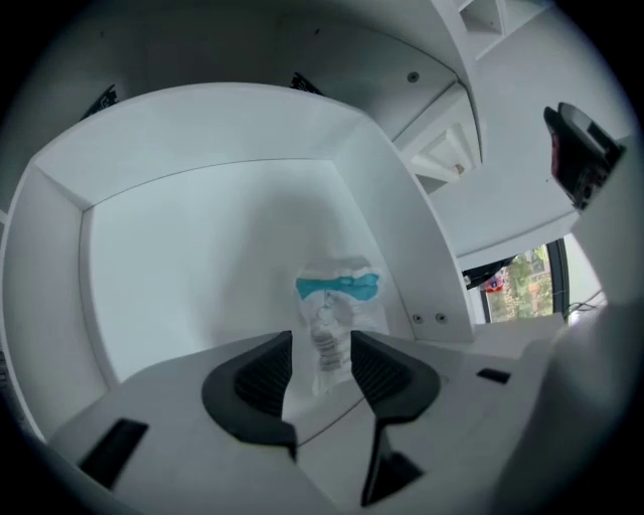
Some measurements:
the open white drawer at pixel (x=190, y=272) to the point at (x=197, y=293) dist:
0.7 inches
lens-to-open white drawer at pixel (x=190, y=272) distance:
3.8 inches
the point at (x=197, y=293) distance from viewpoint:
3.8 inches
more distant: the point at (x=453, y=210) or the point at (x=404, y=307):
the point at (x=453, y=210)
